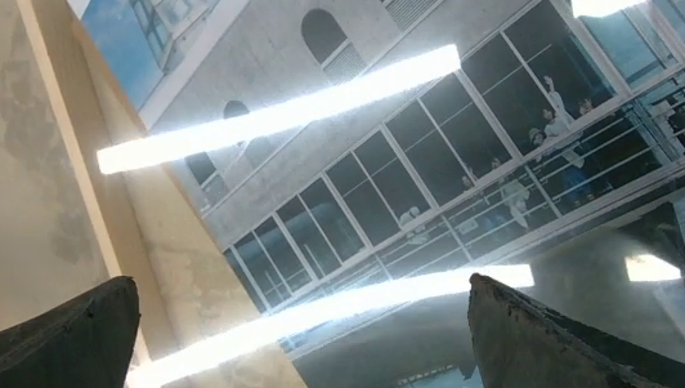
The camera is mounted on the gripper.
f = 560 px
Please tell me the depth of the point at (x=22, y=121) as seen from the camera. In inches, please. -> 15 inches
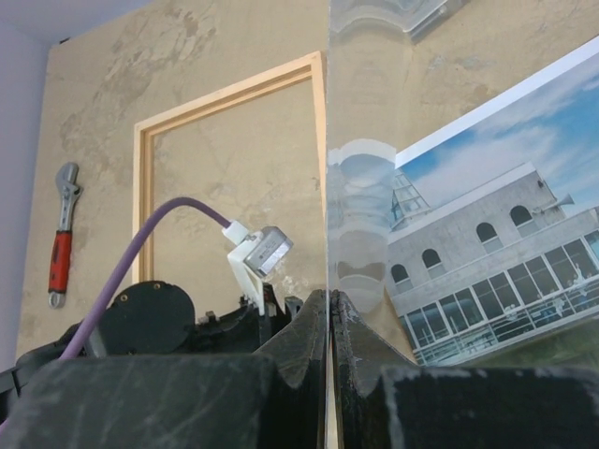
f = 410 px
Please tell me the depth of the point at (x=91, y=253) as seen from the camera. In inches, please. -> 28 inches
